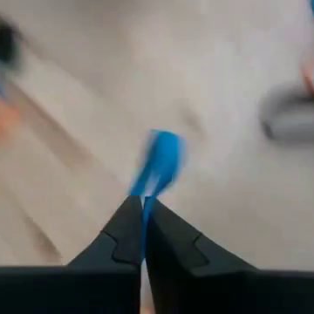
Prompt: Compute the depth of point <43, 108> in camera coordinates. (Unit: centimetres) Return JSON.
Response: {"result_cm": 26.9}

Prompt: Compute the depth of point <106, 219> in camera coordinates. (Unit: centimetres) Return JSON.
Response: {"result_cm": 24.1}

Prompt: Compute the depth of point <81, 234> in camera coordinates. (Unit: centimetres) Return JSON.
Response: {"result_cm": 24.9}

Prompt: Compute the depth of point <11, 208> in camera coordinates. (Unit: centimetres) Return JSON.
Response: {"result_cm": 27.9}

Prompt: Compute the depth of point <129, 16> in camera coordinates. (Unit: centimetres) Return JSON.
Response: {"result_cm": 24.2}

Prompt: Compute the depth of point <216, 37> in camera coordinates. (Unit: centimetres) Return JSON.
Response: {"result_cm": 21.8}

